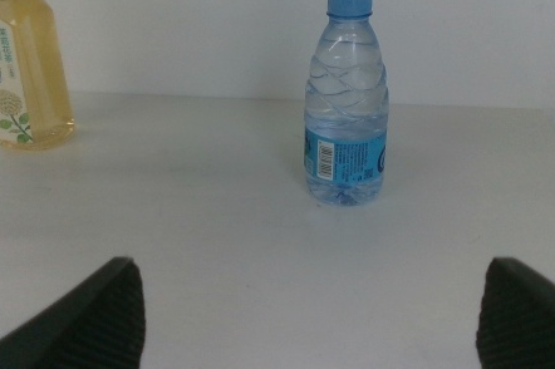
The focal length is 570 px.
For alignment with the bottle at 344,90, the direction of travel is right.
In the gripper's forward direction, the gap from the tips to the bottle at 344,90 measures 29.7 cm.
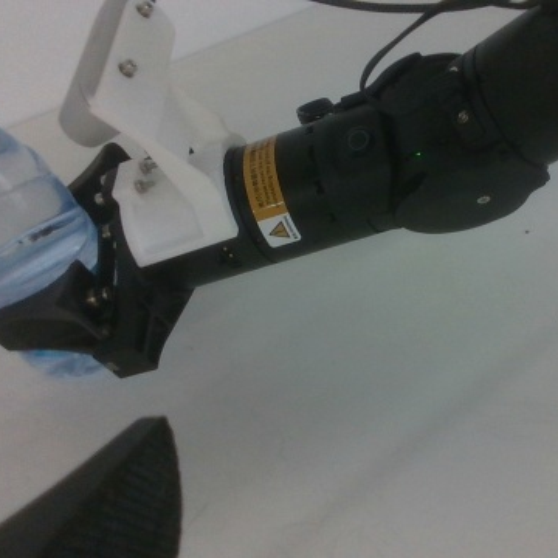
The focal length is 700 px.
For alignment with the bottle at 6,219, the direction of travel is left.
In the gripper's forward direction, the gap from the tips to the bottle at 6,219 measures 19.3 cm.
